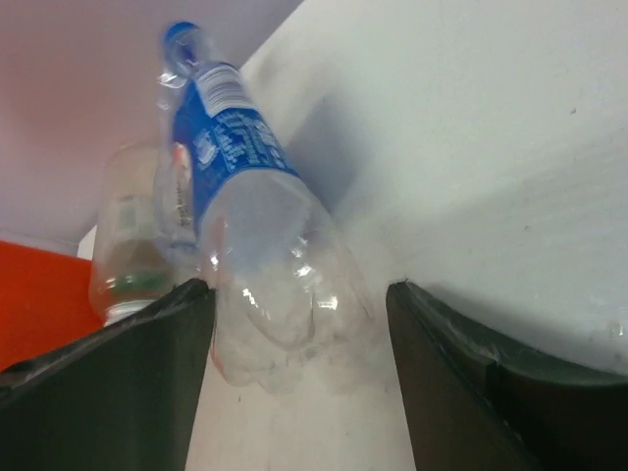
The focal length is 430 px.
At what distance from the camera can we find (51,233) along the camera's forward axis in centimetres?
72.6

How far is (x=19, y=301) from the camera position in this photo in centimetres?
29.4

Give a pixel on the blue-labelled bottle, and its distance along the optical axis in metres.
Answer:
(260, 226), 0.143 metres

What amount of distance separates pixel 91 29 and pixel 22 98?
0.136 meters

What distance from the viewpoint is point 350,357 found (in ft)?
0.570

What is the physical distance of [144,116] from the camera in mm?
427

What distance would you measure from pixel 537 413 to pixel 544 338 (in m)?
0.070

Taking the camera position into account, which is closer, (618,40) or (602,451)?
(602,451)

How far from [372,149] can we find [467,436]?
5.34 inches

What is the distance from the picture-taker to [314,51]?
0.253m

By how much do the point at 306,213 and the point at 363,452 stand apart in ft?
0.299

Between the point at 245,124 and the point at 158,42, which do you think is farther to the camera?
the point at 158,42

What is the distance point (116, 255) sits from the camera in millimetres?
261

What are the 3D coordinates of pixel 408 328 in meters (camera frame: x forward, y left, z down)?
(0.122, -0.027, 0.027)

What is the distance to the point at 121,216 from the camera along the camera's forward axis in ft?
0.887

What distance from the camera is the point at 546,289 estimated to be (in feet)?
0.393

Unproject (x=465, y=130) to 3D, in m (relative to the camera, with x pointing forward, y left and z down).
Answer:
(0.154, -0.055, -0.038)

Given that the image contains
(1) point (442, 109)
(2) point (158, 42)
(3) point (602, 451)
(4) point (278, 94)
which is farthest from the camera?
(2) point (158, 42)
